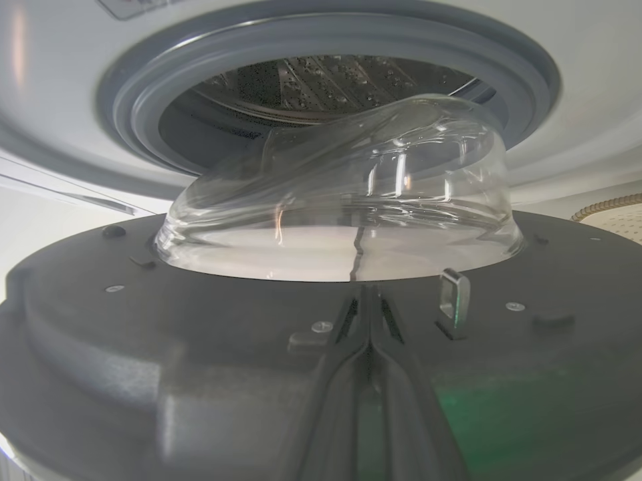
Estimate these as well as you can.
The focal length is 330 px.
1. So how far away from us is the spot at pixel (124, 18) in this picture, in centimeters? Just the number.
13.8
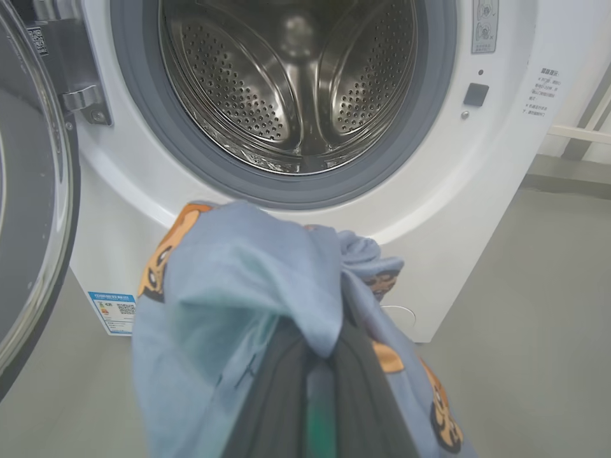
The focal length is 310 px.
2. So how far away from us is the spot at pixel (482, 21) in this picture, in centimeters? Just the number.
28.9
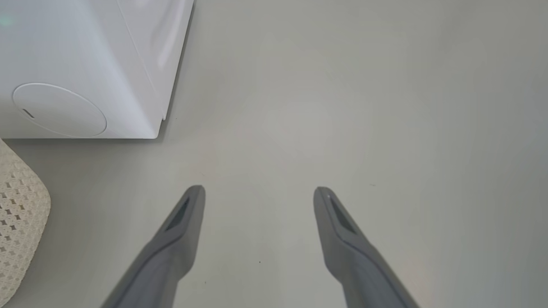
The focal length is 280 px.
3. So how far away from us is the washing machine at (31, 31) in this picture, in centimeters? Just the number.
24.2
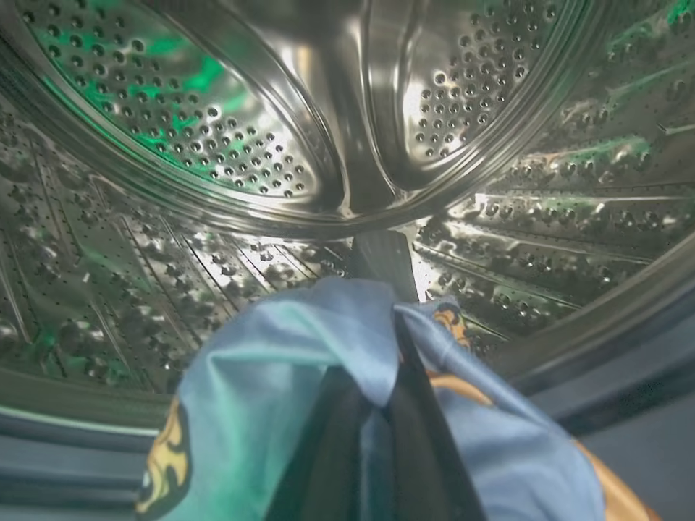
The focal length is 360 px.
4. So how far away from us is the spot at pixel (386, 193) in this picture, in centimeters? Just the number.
37.4
